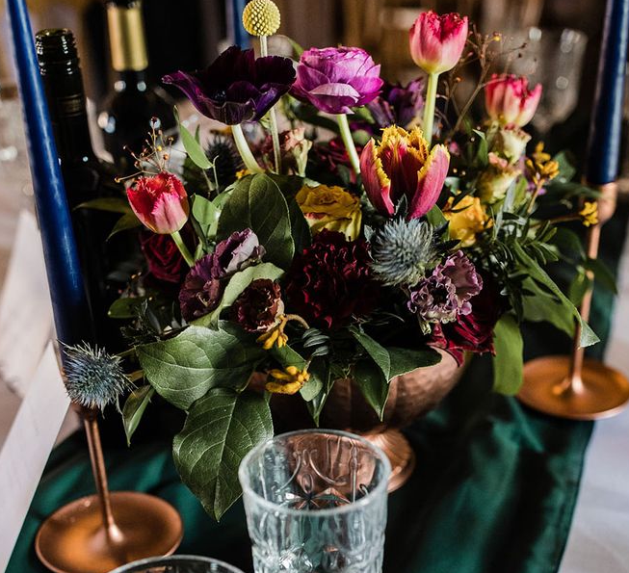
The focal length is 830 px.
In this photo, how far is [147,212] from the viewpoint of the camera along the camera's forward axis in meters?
0.49

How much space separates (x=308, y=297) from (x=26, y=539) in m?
0.31

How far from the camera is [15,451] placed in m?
0.56

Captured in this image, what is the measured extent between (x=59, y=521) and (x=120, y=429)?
3.8 inches

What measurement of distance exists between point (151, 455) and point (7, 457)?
0.53 ft

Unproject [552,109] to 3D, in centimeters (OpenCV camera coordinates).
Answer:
(34, -25, 118)

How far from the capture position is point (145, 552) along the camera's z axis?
605mm

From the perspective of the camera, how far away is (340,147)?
1.98 ft

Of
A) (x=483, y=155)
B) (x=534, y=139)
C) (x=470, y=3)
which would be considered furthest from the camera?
(x=470, y=3)

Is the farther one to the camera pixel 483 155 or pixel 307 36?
pixel 307 36

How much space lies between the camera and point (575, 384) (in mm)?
775

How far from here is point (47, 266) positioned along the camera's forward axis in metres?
0.52

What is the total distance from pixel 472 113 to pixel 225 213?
71 cm

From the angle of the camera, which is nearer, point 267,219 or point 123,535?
point 267,219

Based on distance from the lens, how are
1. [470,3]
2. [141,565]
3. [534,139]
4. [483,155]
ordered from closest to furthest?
[141,565] < [483,155] < [534,139] < [470,3]

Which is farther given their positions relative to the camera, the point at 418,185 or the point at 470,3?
the point at 470,3

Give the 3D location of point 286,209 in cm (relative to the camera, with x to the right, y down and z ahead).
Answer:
(-2, -5, 52)

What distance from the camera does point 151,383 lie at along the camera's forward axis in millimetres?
504

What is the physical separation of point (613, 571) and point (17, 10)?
53 cm

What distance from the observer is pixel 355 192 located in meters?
0.57

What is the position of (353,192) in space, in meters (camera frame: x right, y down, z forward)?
(0.03, -0.06, 0.57)

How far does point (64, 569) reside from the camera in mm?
591

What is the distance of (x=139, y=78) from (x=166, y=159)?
28 cm
